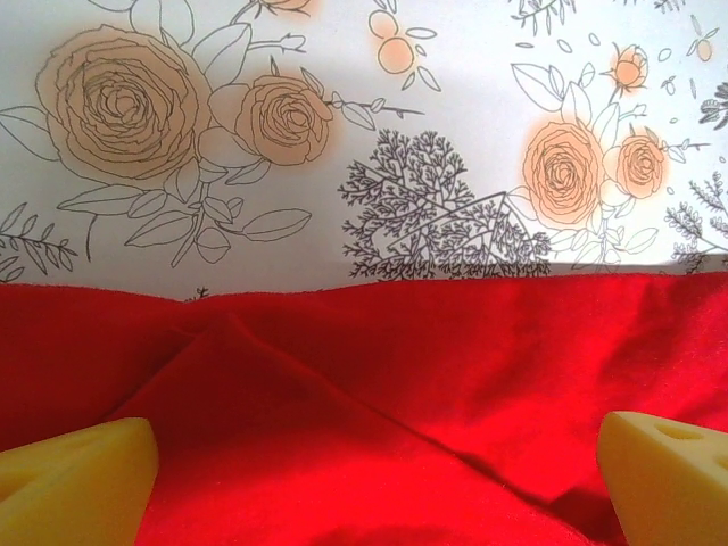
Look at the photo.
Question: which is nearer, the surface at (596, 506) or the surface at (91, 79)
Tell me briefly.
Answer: The surface at (91, 79), by the look of it.

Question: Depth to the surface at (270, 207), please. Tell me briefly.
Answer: 12.8 cm from the camera.

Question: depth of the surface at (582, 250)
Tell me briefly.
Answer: It's 17.2 cm away.

